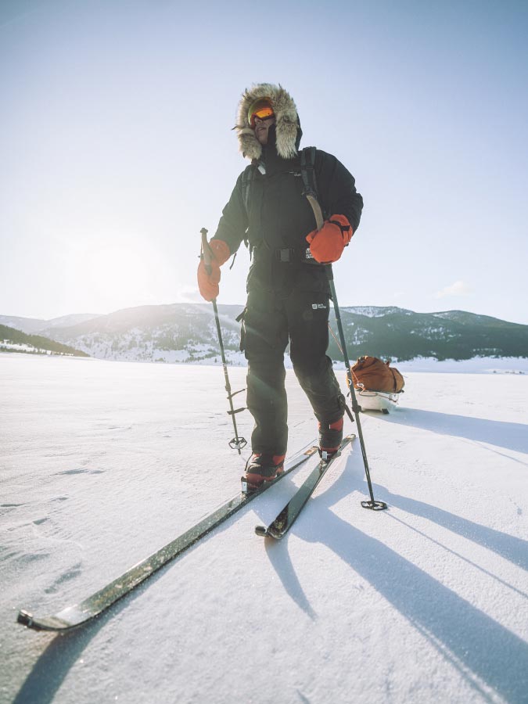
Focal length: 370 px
> From this photo, how wide is the man on skis at <282, 271>? No need to be exact. Reply in plain English.
About 0.7 metres, judging by the image.
> How wide is the ski boot at <330, 439>, for grasping purposes? No need to be exact. Reply in plain English.
I'd say 0.1 metres.
> Exceeds 0.09 metres in width: the ski pole grip at <206, 250>?
no
> Please, the length of the orange mitten at <215, 266>? No need to be exact. Reply in plain English.
Approximately 0.3 metres.
> Please tell me how long the man on skis at <282, 271> is. No need to be exact. Reply in plain English.
About 1.7 metres.
> real length of the ski pole grip at <206, 250>? No need to be exact. Reply in plain English.
It comes to about 0.2 metres.
